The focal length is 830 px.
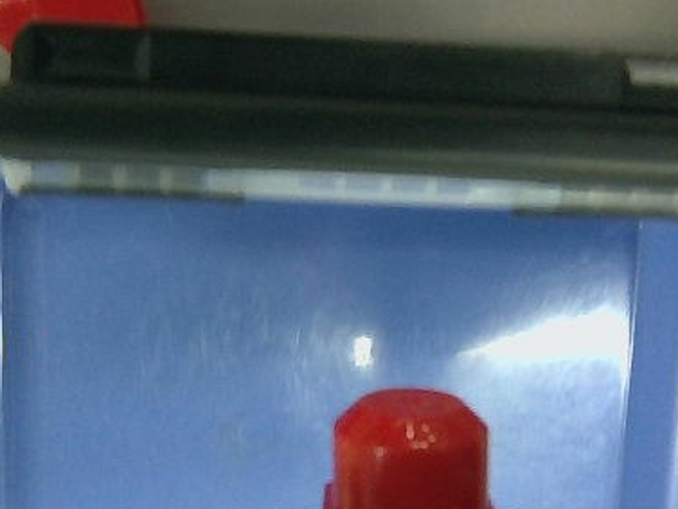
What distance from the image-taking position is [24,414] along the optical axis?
0.368 metres

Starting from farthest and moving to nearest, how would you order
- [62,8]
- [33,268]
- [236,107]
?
[33,268], [62,8], [236,107]

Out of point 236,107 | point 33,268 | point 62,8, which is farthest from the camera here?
point 33,268

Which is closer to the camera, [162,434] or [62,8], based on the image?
[62,8]

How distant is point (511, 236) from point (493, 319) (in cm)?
3.8

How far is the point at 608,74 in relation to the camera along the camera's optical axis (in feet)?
0.646

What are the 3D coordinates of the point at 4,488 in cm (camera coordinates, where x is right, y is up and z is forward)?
(-14.8, -10.4, 37.1)

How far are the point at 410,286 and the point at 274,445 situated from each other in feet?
0.309

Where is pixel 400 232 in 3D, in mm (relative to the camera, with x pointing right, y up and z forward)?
(27, 10, 367)

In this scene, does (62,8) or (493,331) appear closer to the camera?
(62,8)

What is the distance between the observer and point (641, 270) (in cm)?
37.5

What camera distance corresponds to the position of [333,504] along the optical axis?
0.147m

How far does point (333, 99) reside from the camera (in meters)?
0.189

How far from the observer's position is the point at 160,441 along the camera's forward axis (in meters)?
0.372

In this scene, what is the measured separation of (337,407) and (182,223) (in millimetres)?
107

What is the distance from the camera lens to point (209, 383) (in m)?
0.371

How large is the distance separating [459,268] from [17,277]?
193 mm

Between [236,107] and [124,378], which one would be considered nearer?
[236,107]

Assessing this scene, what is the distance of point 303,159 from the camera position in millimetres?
190

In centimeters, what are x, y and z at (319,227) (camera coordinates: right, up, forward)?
(-0.9, 1.2, 36.5)

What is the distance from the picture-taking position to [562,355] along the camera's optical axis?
1.240 feet

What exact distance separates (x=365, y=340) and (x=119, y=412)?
0.114 metres

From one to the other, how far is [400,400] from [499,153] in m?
0.073
